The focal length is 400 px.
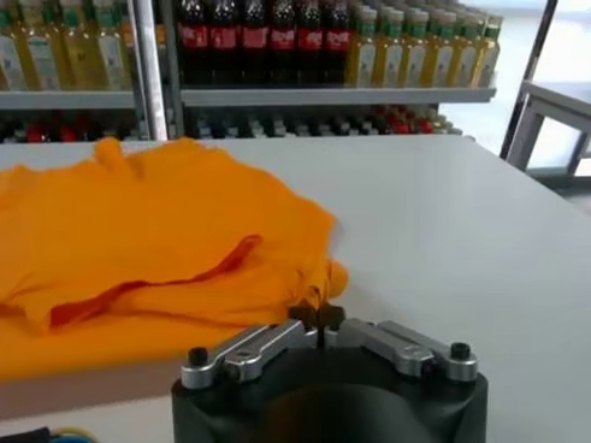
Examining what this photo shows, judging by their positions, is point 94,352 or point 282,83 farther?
point 282,83

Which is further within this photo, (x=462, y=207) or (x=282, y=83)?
(x=282, y=83)

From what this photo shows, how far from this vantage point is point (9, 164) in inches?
17.48

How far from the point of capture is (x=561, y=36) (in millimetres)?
1759

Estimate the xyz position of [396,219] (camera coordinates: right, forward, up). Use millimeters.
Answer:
(99, 387, 2)

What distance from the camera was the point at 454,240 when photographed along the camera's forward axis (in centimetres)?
36.2

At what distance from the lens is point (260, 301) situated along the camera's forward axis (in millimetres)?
270

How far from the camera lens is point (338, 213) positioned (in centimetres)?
39.1

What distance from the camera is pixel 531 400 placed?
225 mm

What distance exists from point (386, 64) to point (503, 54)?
904 millimetres

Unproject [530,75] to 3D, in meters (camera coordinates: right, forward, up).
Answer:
(0.620, 1.033, 0.386)

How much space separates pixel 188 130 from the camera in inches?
47.77

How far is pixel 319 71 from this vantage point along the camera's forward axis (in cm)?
104.9

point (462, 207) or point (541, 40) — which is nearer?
point (462, 207)

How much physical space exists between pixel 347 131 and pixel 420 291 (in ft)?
3.20

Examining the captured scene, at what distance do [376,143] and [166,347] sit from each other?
1.328 feet

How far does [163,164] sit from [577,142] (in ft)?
7.86

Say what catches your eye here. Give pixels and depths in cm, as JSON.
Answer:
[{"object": "cloth", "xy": [98, 242], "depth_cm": 31.4}]
